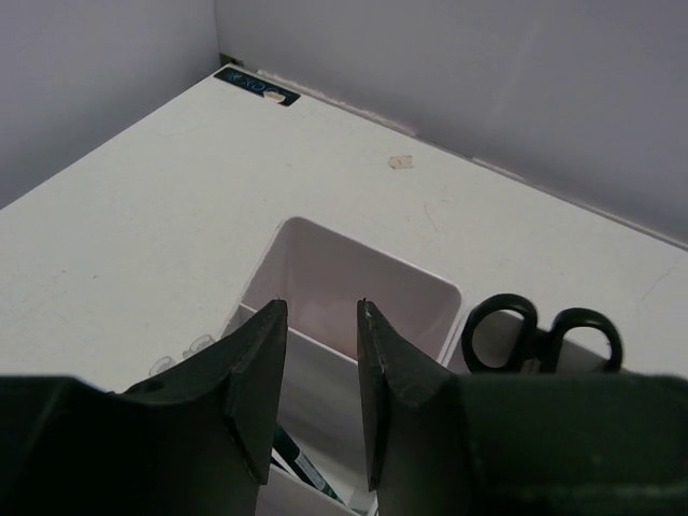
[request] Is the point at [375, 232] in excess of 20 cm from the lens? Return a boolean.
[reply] True
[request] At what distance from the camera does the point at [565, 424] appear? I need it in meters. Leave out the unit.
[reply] 0.032
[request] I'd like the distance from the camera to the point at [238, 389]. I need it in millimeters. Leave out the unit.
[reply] 75
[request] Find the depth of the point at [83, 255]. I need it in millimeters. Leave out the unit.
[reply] 339
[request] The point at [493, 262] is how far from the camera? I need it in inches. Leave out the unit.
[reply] 15.4
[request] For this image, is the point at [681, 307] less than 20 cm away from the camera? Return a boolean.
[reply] False
